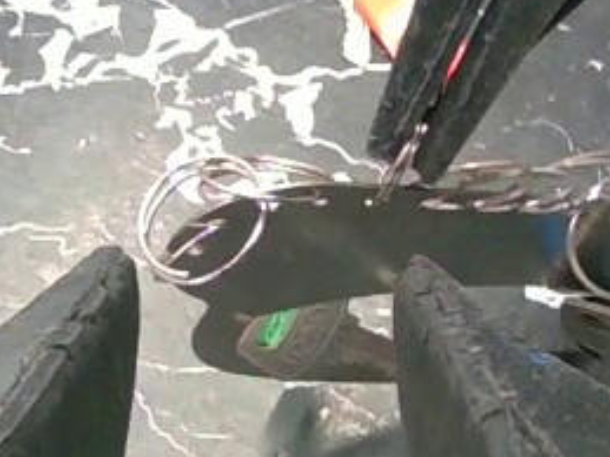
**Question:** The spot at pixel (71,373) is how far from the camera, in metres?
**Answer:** 0.101 m

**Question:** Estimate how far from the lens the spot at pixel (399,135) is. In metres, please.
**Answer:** 0.158 m

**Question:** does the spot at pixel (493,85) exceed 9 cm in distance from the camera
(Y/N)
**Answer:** Y

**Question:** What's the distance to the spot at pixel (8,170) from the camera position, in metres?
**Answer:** 0.304 m

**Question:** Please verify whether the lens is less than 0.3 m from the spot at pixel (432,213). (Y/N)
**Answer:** Y

